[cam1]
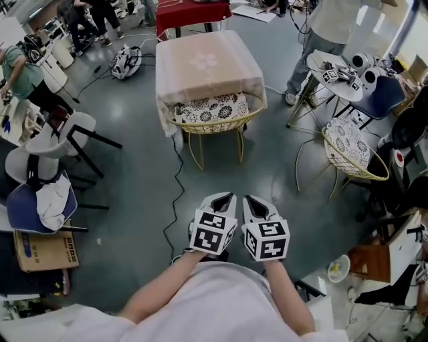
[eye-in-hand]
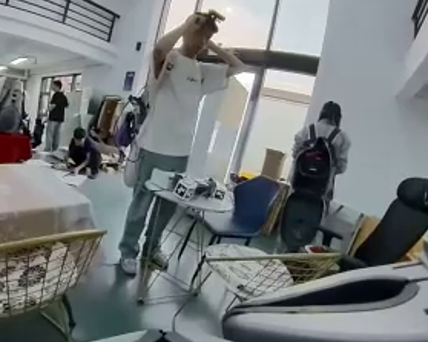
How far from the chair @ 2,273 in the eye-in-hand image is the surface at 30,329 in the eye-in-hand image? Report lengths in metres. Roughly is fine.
Approx. 0.5 metres

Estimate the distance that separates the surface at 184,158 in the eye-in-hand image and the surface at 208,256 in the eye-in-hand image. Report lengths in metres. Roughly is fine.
Approx. 0.7 metres

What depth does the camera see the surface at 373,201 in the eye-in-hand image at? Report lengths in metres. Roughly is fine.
Approx. 2.9 metres

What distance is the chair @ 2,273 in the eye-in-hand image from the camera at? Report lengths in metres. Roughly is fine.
Approx. 0.5 metres

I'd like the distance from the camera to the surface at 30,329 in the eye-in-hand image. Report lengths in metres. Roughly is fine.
Approx. 0.7 metres

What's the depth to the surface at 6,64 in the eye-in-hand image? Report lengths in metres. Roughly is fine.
Approx. 4.1 metres

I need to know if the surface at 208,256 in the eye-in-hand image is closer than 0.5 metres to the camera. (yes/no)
No

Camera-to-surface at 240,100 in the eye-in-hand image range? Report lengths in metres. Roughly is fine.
Approx. 3.8 metres

